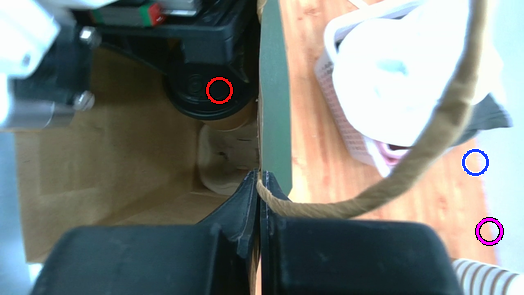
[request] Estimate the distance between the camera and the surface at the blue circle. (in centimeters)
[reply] I'd say 62.6 centimeters.
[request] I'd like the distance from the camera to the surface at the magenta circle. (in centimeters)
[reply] About 62.2 centimeters.
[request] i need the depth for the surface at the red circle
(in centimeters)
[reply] I'd estimate 22.2 centimeters.
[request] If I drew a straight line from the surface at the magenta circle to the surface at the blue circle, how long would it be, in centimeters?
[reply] roughly 16.5 centimeters
